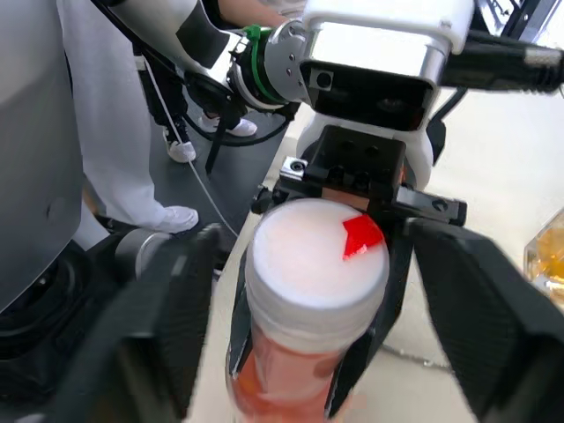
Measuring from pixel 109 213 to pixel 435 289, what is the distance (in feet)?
3.23

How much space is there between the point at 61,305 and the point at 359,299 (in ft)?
1.19

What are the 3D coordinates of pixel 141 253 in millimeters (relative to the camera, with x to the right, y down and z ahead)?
(-181, 59, 446)

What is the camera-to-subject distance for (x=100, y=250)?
43.2cm

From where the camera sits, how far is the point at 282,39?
251mm

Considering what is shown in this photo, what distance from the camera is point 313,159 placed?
134 millimetres

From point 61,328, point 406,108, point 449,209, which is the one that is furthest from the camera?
point 61,328

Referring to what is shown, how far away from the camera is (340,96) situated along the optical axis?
11.1 cm

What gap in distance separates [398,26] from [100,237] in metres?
0.46

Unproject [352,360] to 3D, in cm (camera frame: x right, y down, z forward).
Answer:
(2.1, 4.7, 10.5)

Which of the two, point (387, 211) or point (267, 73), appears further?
point (267, 73)

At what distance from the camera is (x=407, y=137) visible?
0.14 meters

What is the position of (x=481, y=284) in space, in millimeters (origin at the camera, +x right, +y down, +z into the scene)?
(39, 15, 66)

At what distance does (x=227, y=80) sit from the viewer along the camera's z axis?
1.001 feet

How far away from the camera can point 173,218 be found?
3.601ft

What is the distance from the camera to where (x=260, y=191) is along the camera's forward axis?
15.8 cm

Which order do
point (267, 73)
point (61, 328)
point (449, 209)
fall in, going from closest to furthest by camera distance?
point (449, 209)
point (267, 73)
point (61, 328)

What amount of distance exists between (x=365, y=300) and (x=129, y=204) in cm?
95.8

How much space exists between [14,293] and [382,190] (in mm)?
326

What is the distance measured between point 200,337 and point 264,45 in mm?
236

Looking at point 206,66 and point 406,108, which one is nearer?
point 406,108

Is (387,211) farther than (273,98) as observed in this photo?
No

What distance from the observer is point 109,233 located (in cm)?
48.4
